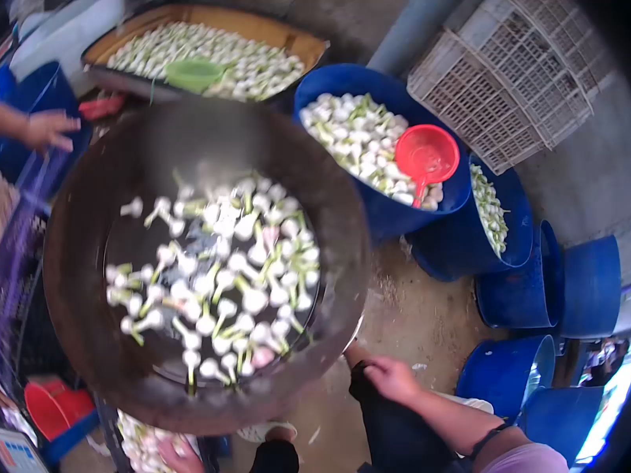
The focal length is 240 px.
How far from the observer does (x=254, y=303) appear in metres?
0.535

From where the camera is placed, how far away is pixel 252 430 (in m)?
0.653

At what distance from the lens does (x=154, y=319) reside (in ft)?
1.458

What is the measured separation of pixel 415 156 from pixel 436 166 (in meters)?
0.091

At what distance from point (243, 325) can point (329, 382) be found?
55.7 cm

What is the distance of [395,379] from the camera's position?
35.9 centimetres

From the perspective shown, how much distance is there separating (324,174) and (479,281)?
124.8 centimetres

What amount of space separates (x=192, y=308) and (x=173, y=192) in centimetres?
29.4

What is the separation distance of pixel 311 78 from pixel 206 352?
2.662 feet

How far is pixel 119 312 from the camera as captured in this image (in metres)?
0.424

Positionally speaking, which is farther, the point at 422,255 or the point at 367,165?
the point at 422,255

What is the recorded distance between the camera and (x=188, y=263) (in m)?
0.503

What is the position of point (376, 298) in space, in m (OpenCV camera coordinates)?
(0.267, 0.265, 1.003)

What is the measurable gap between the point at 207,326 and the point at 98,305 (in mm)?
286

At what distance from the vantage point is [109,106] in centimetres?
73.6

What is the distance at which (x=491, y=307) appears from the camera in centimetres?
110.0

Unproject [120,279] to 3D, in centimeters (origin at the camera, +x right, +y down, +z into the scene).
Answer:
(-46.4, 10.4, 43.3)

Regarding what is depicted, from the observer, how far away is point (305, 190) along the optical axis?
59.9 centimetres

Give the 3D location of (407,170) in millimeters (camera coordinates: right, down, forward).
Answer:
(326, -230, 786)
